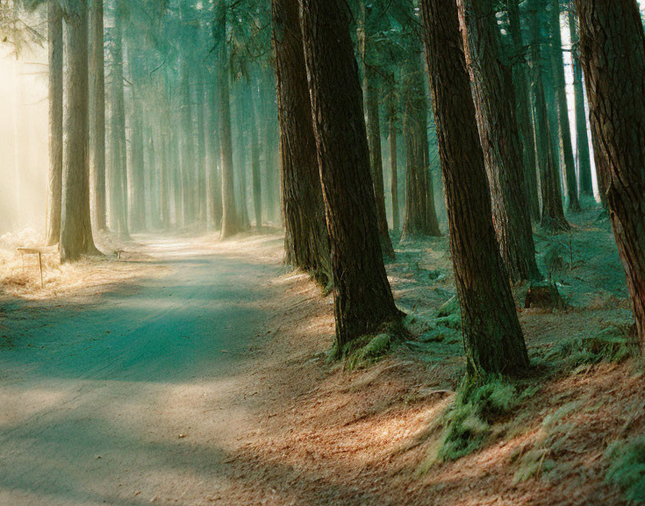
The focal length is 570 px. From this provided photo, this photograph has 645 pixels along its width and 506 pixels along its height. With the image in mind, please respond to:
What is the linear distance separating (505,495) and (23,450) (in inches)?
145

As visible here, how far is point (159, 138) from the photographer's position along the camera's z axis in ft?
156

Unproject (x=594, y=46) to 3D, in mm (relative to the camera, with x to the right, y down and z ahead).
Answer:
(1399, -1062, 3004)

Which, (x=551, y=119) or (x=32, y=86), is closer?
(x=551, y=119)

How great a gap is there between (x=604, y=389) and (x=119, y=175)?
3345 centimetres

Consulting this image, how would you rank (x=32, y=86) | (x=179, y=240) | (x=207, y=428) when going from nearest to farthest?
(x=207, y=428) → (x=179, y=240) → (x=32, y=86)

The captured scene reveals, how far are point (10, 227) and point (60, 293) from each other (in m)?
23.1

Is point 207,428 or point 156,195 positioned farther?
point 156,195

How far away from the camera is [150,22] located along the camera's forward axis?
27.9m

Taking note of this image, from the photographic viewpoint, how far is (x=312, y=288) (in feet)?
33.9

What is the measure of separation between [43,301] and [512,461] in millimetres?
9484

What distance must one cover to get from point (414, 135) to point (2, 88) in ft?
157

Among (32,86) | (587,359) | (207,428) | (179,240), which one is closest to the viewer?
(587,359)

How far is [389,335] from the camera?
6269 mm

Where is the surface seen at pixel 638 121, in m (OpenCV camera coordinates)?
(1.57, -0.66, 2.92)

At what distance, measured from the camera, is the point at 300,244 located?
1151 cm

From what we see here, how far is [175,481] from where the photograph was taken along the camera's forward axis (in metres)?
4.11

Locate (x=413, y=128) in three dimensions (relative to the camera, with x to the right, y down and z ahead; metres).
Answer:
(3.04, -4.17, 19.29)

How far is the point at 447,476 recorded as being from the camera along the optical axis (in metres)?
3.49

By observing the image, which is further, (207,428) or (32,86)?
(32,86)

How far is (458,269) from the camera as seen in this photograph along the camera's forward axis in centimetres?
461

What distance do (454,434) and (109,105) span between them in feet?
139

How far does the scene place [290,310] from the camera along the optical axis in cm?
957
